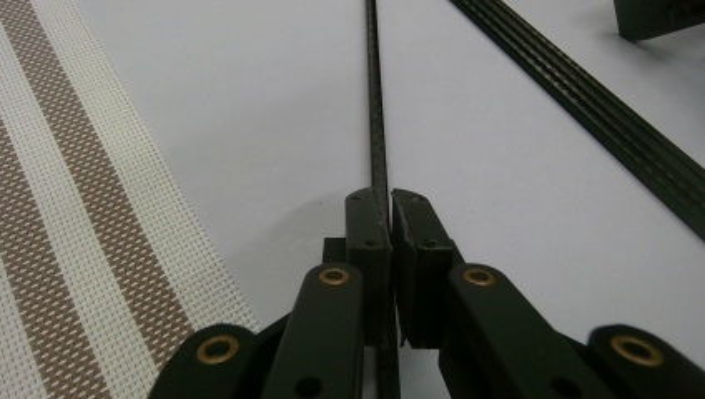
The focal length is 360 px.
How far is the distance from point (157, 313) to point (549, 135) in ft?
0.486

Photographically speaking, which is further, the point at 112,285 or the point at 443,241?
the point at 112,285

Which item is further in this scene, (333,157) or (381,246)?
(333,157)

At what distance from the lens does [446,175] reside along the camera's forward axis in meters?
0.127

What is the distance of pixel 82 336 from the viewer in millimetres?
93

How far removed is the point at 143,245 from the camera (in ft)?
0.343

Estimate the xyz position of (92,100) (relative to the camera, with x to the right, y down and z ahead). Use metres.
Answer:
(-0.091, -0.035, 0.125)

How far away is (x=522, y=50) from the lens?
0.155 m

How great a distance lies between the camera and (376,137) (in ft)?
0.426

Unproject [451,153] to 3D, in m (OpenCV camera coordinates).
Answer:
(0.036, -0.017, 0.132)

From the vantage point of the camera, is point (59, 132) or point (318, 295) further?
point (59, 132)

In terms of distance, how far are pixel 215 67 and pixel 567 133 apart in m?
0.140

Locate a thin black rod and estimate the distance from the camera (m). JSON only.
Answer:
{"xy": [376, 100], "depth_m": 0.137}

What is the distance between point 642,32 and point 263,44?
0.558ft

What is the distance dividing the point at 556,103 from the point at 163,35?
161 millimetres

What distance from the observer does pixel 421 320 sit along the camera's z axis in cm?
8.0

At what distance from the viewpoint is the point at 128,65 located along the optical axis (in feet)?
0.436

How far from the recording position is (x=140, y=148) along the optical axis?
118 mm
